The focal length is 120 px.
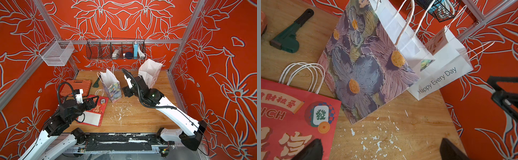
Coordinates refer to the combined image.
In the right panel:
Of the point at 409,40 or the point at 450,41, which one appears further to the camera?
the point at 450,41

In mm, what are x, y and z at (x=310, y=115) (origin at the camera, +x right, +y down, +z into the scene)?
(-197, 83, 284)

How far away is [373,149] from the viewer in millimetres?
365

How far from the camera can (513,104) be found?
257mm

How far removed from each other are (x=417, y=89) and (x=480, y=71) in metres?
0.45

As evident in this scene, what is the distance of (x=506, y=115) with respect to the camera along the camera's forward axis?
2.130ft

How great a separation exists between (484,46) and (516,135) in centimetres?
46.0

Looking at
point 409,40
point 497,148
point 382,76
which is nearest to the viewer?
point 382,76

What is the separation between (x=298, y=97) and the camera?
0.929 ft

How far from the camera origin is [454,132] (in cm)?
70.0

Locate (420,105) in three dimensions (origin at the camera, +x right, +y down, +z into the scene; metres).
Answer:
(0.151, 0.117, 0.621)

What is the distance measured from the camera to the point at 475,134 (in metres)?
0.73

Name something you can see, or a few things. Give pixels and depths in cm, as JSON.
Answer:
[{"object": "floral paper bag", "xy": [364, 62], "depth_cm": 25.1}, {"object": "red paper bag", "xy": [268, 121], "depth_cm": 23.7}, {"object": "white paper bag", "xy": [446, 69], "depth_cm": 50.5}]

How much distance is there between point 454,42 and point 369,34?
531mm

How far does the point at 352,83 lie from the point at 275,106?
17.9 cm

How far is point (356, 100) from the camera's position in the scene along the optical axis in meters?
0.30

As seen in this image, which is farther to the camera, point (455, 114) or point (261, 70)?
point (455, 114)

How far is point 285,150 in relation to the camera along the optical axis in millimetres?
235
